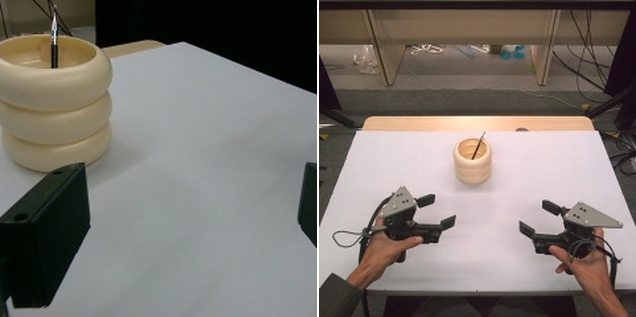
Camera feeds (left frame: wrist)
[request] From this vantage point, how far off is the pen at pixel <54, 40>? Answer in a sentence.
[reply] The depth of the pen at pixel <54, 40> is 270 mm.
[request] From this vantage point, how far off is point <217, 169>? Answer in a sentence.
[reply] The depth of point <217, 169> is 303 mm.
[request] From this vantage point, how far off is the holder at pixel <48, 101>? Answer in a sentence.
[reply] The depth of the holder at pixel <48, 101> is 219 mm.
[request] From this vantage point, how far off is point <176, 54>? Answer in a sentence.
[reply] The depth of point <176, 54> is 563 mm.
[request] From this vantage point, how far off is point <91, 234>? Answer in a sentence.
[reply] The depth of point <91, 234> is 222 mm.
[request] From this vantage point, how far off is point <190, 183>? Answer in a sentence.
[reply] The depth of point <190, 183> is 282 mm.
